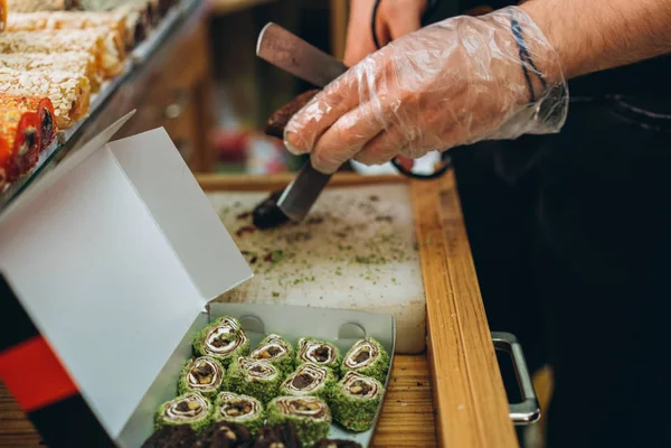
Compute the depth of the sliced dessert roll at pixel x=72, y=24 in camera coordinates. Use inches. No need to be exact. ~29 in
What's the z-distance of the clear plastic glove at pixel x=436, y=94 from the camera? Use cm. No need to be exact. ~65 cm
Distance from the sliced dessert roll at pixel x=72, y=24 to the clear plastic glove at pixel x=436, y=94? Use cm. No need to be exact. ~30 cm
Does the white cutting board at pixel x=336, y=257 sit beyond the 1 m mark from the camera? no
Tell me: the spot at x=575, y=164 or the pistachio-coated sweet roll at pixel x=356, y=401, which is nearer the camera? the pistachio-coated sweet roll at pixel x=356, y=401
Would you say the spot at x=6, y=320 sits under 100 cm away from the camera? yes
